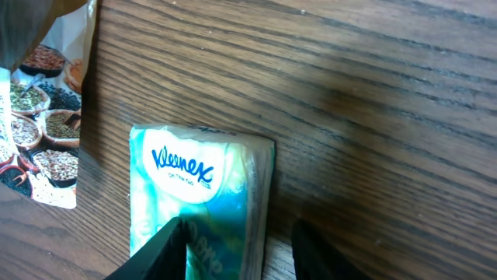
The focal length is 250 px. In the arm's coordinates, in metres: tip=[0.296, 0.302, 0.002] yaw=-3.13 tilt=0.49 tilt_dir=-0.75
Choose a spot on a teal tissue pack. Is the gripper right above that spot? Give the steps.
Teal tissue pack: at (203, 194)
Spot straight below the gripper: (245, 231)
Offset right in the image ≈ -0.011 m
Offset up in the image ≈ 0.017 m
Image right, in the arm's axes = (cos(yaw), sin(yaw)) = (cos(-3.13), sin(-3.13)) = (-1.000, -0.012)
Image up, in the arm's axes = (-sin(yaw), cos(yaw)) = (0.012, -1.000)
Move = offset right · image right + offset up · image up = -0.011 · (-1.000, -0.012) + 0.017 · (0.012, -1.000) = (0.011, -0.017) m
Goal = tip + move = (0.296, 0.302) + (0.011, -0.017) = (0.307, 0.285) m
Length of the move = √(0.011² + (-0.017)²) = 0.02025 m
Lined up (within 0.02 m)? 0.02025 ≥ 0.02, so no
